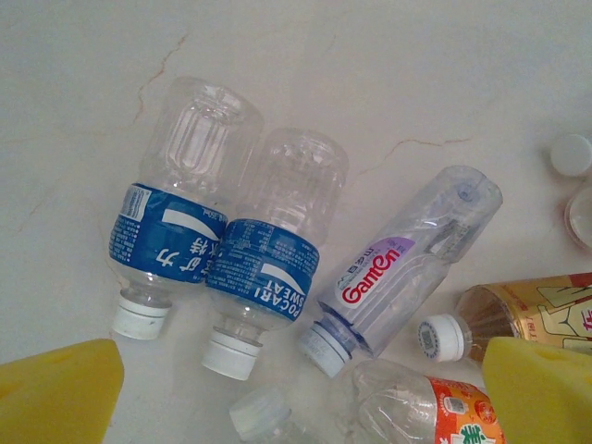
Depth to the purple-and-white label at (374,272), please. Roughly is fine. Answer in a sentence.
The purple-and-white label at (374,272) sits 23 centimeters from the camera.
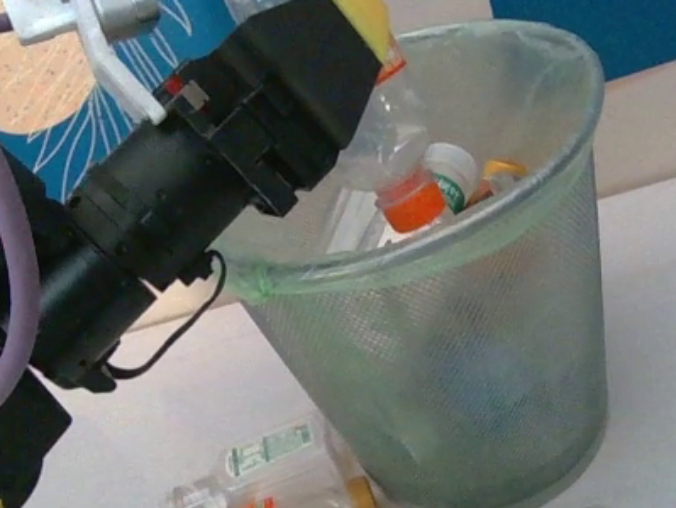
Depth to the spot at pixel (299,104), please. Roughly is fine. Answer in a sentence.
The spot at pixel (299,104) sits 25 centimeters from the camera.
